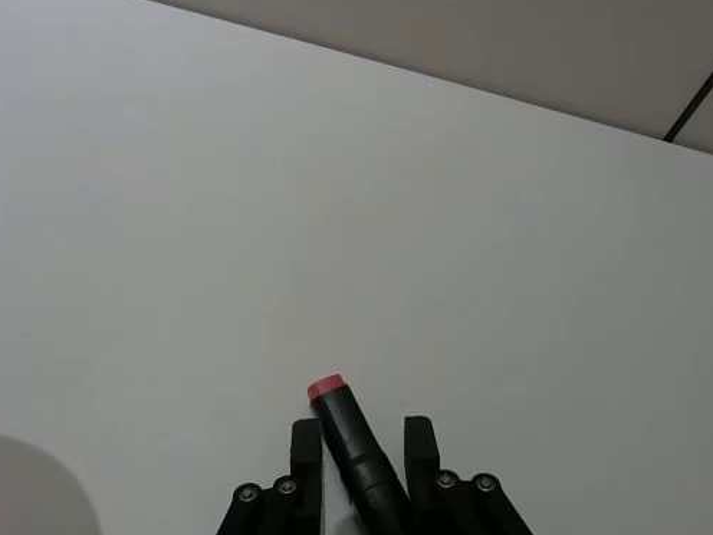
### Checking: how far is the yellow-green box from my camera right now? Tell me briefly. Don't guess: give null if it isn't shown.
null

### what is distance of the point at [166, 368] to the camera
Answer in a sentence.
The range from the camera to the point at [166, 368] is 202 mm.

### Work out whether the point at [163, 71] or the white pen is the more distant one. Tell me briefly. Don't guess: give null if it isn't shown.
null

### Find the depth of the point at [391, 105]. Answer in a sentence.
The photo places the point at [391, 105] at a depth of 266 mm.

